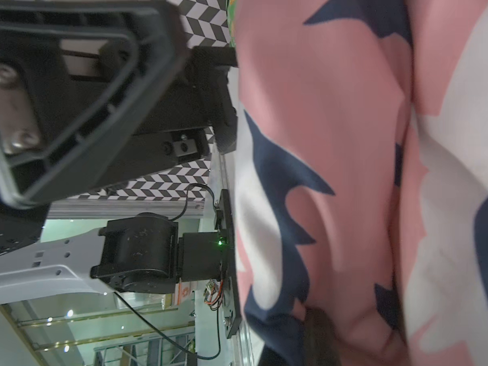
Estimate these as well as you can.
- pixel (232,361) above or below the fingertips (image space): below
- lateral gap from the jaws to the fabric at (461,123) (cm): right: 4.8
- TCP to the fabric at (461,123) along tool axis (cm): 0.8
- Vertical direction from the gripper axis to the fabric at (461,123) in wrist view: up
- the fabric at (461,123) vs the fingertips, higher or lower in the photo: higher
